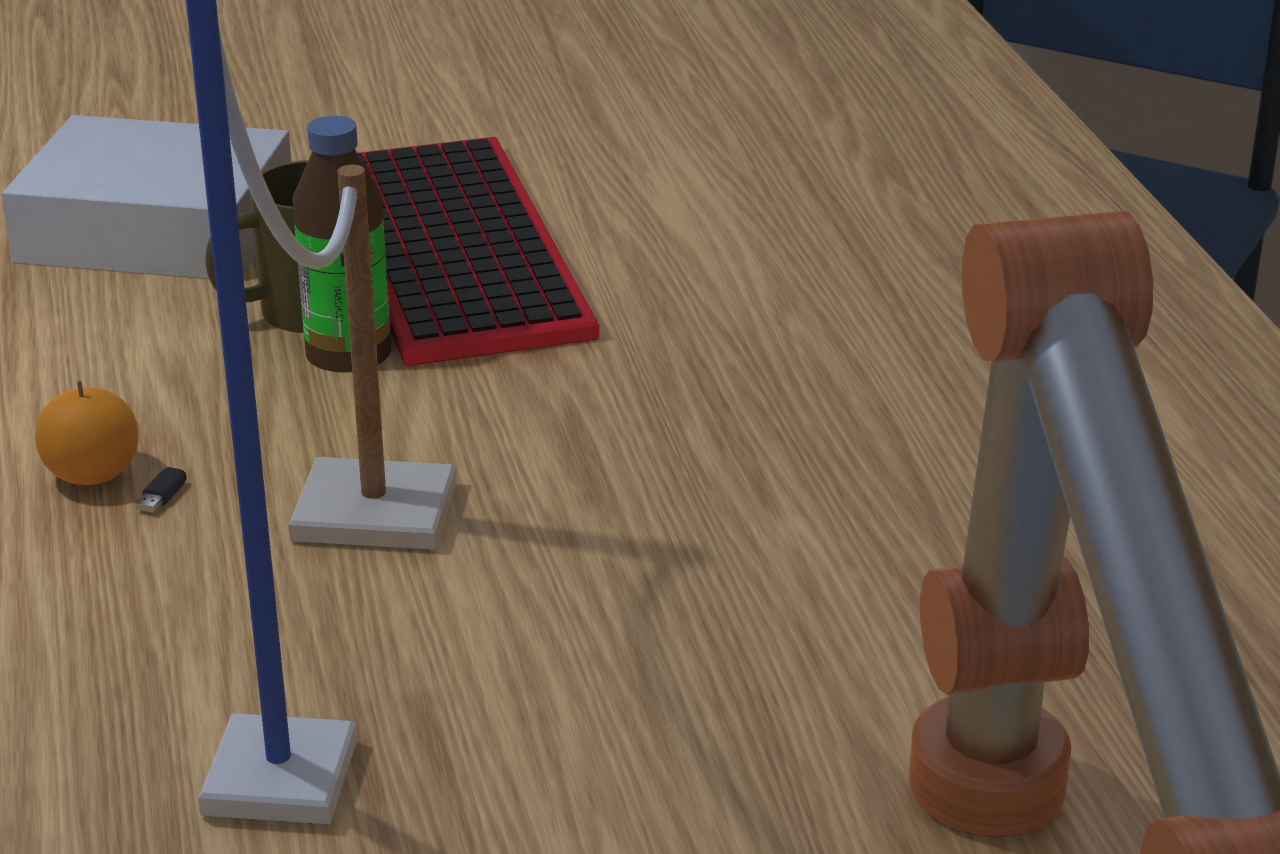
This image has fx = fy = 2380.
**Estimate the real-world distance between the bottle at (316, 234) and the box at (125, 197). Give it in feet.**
About 0.7 feet.

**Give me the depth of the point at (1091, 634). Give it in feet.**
About 4.2 feet.

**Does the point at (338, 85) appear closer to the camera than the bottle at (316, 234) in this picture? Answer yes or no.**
No.

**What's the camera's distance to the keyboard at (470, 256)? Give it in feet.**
About 5.3 feet.

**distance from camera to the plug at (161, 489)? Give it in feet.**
About 4.6 feet.

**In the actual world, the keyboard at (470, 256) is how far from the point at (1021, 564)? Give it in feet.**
About 2.1 feet.

